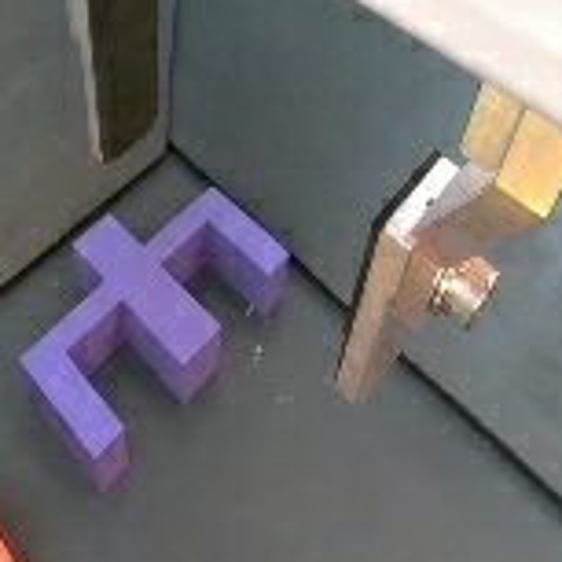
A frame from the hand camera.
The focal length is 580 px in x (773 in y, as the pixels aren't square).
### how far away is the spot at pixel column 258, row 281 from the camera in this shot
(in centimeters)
36.4

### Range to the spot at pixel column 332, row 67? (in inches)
15.7

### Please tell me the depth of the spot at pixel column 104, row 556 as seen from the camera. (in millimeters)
281

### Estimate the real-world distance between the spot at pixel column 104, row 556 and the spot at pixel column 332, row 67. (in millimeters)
272

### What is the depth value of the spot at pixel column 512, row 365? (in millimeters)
343

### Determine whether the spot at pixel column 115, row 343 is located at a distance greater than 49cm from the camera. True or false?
false

